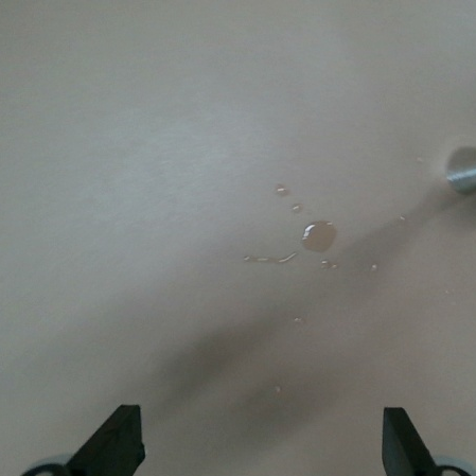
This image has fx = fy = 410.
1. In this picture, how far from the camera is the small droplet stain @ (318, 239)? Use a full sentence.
Seen from the camera, the small droplet stain @ (318, 239) lies at a depth of 31.8 cm.
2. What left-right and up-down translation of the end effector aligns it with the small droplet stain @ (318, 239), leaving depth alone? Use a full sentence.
The horizontal and vertical correction to target the small droplet stain @ (318, 239) is 3.2 cm to the right and 6.4 cm up.
